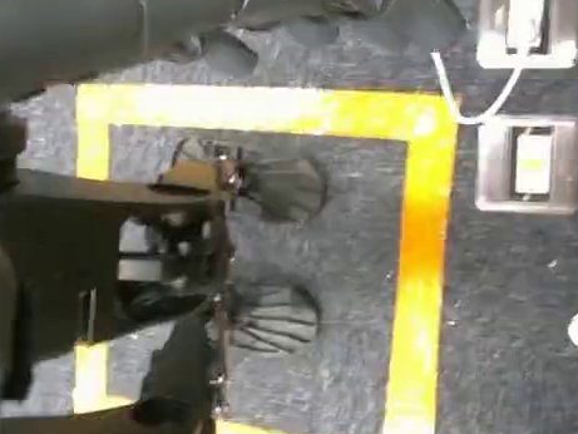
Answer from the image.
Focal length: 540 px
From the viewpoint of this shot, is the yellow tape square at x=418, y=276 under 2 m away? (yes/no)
Yes.
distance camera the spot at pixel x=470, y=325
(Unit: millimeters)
815 mm, roughly.
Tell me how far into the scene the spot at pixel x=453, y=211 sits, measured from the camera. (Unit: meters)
Roughly 0.810 m.
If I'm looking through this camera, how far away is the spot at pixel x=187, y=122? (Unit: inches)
Approximately 36.7 in.
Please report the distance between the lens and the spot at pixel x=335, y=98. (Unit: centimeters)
Around 85.3 cm.
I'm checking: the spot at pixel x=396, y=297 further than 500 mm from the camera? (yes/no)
Yes.
